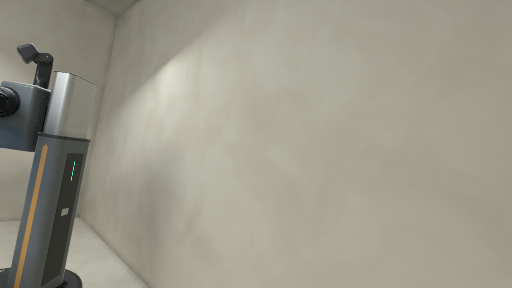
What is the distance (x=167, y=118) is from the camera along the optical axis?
2066 millimetres

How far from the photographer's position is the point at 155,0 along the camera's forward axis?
261.9 cm

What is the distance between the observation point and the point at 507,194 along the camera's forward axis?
70.0cm

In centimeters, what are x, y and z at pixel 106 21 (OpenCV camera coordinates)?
(-196.1, -160.7, 330.1)

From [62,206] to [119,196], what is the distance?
1.356 meters

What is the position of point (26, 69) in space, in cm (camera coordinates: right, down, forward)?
(-252.4, -81.9, 276.7)

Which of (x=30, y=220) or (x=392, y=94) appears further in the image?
(x=30, y=220)

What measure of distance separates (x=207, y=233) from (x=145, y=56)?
1.967 meters

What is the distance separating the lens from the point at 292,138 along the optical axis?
1.209 meters

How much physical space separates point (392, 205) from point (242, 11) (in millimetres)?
1413

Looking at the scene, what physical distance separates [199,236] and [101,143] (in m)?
2.242

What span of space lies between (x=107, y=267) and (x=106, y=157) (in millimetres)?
1288

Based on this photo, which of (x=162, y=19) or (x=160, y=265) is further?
(x=162, y=19)

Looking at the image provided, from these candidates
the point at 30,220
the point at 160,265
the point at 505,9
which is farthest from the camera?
the point at 160,265

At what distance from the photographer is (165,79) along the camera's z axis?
2.196 m

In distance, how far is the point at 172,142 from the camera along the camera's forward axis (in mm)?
1955

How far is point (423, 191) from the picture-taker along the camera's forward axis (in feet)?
2.722

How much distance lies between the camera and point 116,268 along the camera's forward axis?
81.87 inches

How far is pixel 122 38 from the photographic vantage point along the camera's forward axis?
3.153m

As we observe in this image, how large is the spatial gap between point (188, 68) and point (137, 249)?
1.529 m

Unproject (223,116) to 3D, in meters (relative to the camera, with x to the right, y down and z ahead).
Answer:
(-0.205, -0.173, 1.585)

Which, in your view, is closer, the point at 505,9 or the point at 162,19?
the point at 505,9

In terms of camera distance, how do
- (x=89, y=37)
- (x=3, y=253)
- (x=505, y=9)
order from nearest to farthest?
(x=505, y=9) → (x=3, y=253) → (x=89, y=37)
